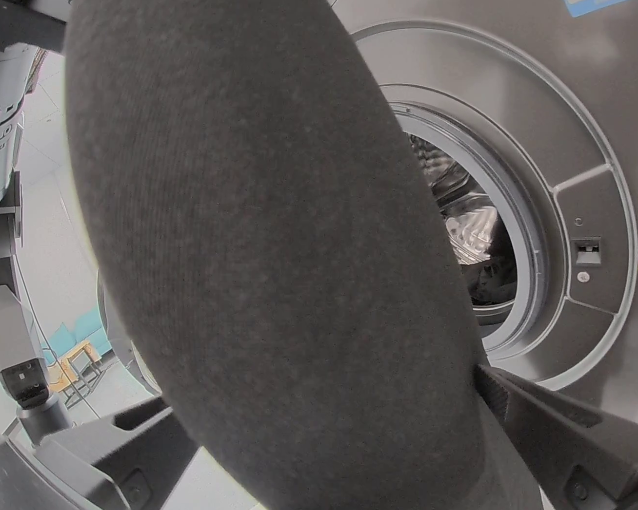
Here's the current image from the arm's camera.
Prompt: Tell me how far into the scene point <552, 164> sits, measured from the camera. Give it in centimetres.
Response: 10.8 centimetres.

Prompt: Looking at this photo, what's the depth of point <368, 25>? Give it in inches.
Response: 5.9 inches.

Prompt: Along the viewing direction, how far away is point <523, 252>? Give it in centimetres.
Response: 15.1 centimetres.

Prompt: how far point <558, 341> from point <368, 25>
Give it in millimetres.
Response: 311 millimetres.

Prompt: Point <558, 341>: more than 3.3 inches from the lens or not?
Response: Yep.

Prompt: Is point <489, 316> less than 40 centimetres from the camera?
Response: Yep.

